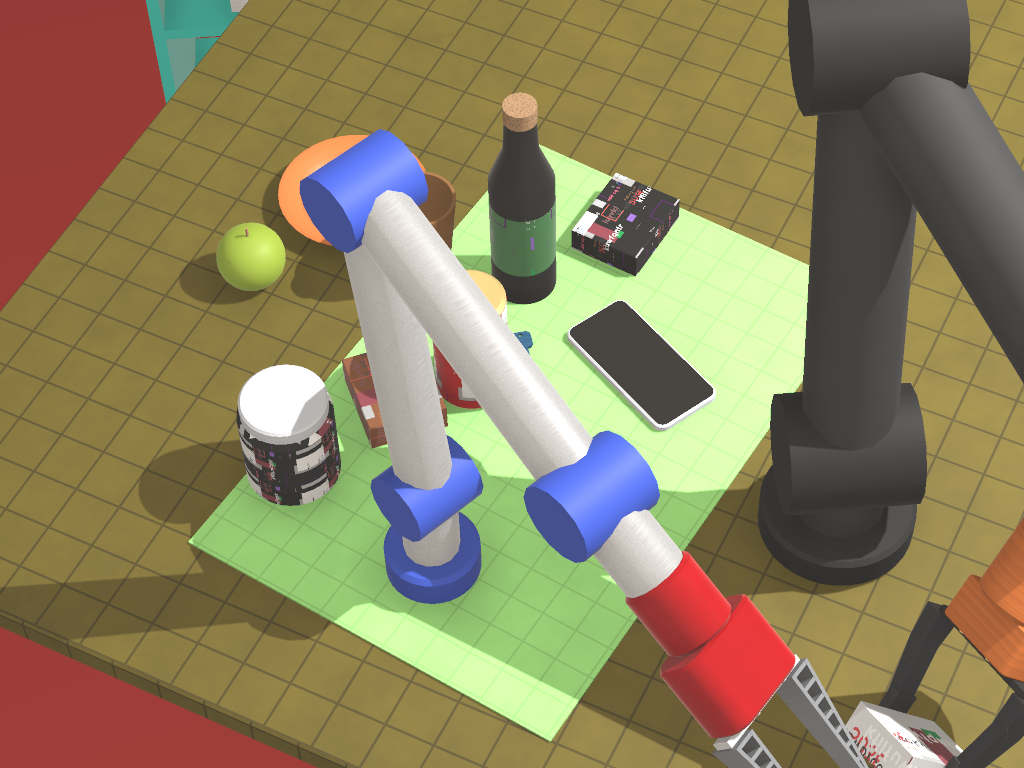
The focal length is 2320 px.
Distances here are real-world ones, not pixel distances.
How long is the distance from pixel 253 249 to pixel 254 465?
0.792 feet

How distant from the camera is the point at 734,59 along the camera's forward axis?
2.332 meters

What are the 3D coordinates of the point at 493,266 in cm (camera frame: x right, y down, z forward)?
(-1.7, -10.8, 212.7)

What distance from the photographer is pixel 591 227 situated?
216.0 cm

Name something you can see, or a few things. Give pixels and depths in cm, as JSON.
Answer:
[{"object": "box", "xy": [625, 224], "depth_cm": 216.2}, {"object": "jar", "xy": [288, 435], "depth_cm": 192.8}]

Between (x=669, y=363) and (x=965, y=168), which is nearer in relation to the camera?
(x=965, y=168)

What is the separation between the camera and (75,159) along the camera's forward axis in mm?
3548

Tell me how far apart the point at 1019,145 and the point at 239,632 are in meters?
0.901

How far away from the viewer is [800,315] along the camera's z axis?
2.127 metres

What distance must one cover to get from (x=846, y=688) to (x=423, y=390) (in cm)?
43.6

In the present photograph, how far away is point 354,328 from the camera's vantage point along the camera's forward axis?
2.131m

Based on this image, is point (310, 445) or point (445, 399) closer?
point (310, 445)

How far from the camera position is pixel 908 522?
6.388ft

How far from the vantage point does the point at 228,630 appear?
1937mm

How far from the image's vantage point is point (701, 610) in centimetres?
155.1

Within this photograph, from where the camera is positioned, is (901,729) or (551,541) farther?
(901,729)

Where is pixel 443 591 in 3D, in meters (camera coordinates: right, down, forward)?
(-0.057, 0.173, 1.929)

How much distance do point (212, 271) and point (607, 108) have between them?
0.427 m
